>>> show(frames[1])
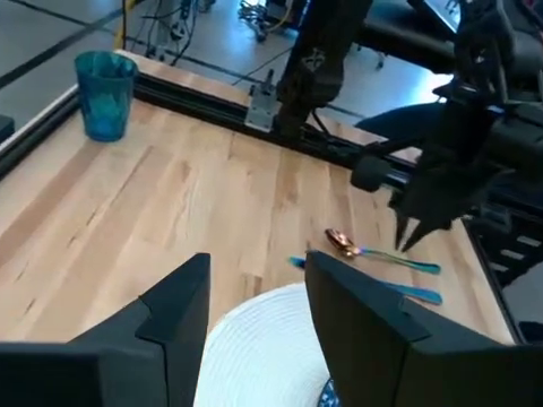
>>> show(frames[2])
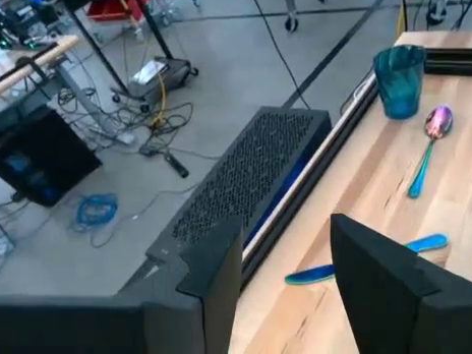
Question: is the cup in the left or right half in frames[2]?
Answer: right

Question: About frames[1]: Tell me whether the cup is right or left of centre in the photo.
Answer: left

